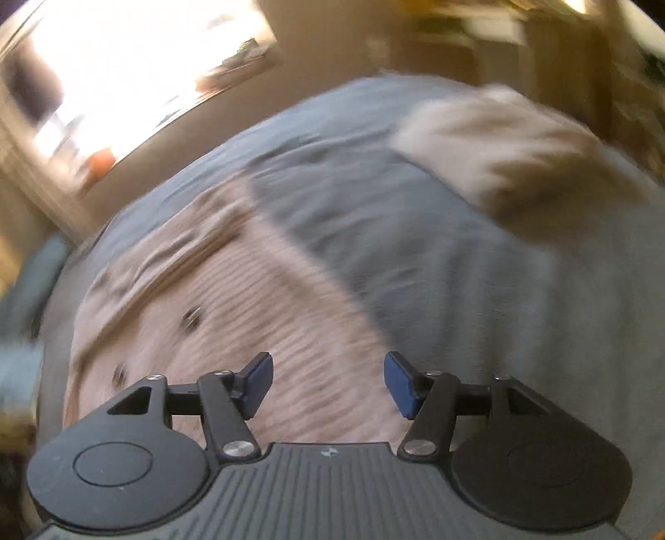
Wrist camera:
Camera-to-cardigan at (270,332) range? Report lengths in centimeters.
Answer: 29.7
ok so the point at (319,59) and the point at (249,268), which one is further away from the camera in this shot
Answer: point at (319,59)
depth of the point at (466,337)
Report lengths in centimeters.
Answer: 22.1
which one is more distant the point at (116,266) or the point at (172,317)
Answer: point at (116,266)
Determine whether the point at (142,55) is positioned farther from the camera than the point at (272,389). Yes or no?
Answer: Yes.
